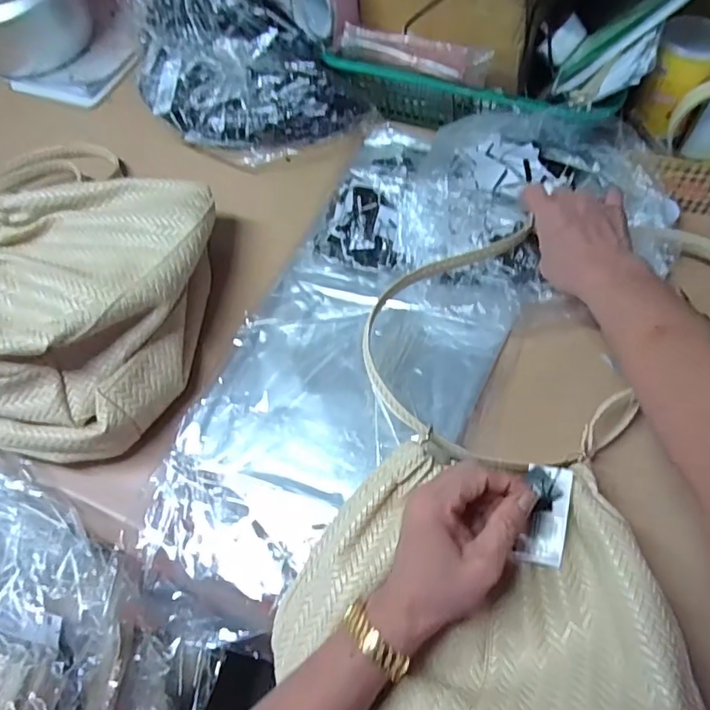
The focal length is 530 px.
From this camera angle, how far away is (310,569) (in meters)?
0.405

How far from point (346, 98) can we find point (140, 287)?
35.6 cm

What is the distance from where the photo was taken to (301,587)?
1.313ft

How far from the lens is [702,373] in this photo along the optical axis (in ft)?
0.962

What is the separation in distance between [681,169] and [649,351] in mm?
309

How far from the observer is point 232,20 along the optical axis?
2.029 feet

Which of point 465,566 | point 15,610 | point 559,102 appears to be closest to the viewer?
point 465,566

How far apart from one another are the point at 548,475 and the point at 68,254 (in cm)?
49.4

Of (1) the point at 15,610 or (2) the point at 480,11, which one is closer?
(1) the point at 15,610

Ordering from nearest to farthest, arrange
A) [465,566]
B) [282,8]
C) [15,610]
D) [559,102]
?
[465,566] < [15,610] < [559,102] < [282,8]

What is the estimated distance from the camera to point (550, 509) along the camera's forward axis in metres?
0.373

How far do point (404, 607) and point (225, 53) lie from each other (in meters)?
0.634

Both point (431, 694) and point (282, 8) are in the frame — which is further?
point (282, 8)

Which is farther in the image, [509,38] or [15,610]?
[509,38]

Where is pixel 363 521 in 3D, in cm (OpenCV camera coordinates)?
(0.8, 12.9, 39.6)

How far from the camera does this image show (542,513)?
0.375 meters

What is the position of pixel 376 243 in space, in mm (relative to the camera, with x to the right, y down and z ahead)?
(24, -110, 543)

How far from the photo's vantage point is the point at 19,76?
83.6cm

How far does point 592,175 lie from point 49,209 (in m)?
0.570

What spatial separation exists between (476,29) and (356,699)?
2.078ft

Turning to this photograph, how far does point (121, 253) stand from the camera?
1.769ft

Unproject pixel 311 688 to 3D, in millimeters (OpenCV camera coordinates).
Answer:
(-26, 206, 311)

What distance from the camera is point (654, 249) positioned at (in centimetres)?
51.8
